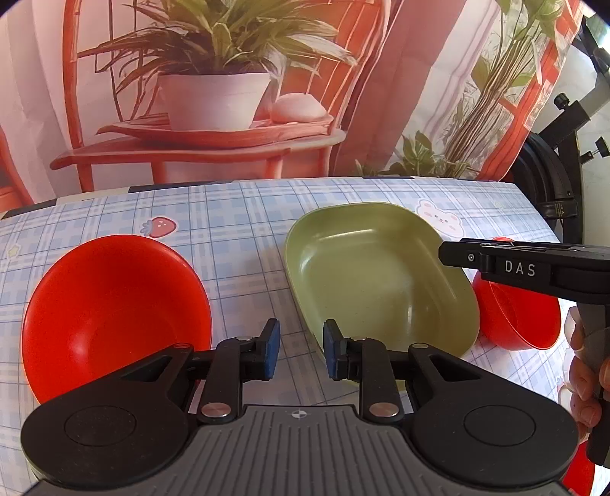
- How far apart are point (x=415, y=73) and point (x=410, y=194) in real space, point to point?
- 213mm.
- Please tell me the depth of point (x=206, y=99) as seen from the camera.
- 294mm.
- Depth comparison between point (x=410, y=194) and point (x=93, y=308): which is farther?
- Point (x=410, y=194).
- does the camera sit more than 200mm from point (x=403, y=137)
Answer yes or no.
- Yes.
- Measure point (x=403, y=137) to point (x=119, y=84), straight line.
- 448mm.
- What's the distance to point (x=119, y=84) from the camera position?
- 234mm.
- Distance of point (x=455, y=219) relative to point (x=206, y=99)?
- 327mm.
